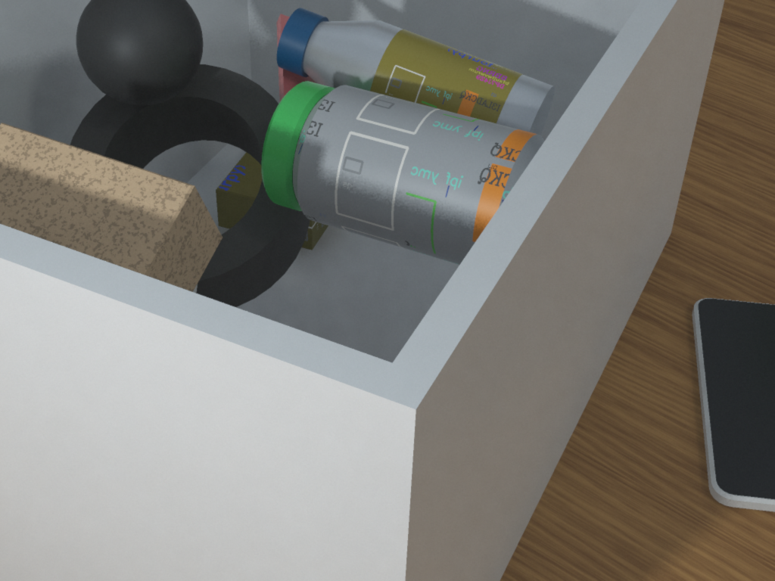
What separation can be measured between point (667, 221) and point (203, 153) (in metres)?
0.29

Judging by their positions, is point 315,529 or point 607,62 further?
point 607,62

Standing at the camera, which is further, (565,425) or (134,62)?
(565,425)

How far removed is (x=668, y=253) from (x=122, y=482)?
1.371 ft

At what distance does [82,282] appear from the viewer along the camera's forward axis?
36.5cm

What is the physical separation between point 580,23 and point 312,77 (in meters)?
0.18

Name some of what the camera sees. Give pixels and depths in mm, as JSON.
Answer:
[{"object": "jar", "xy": [391, 167], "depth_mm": 495}, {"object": "box", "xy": [104, 208], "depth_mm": 427}]

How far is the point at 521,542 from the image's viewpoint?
1.869 ft

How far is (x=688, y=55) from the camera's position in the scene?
0.59 meters

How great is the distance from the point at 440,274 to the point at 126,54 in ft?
0.81

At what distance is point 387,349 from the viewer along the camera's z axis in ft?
2.17

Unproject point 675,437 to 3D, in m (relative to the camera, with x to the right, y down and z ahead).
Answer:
(0.146, 0.075, 0.622)

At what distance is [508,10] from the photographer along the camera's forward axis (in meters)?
0.69

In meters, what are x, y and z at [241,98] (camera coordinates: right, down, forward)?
(-0.069, -0.091, 0.579)

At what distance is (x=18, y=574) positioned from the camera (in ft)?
1.64

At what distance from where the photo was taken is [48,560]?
48.1 cm

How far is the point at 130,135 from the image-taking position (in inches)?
23.22
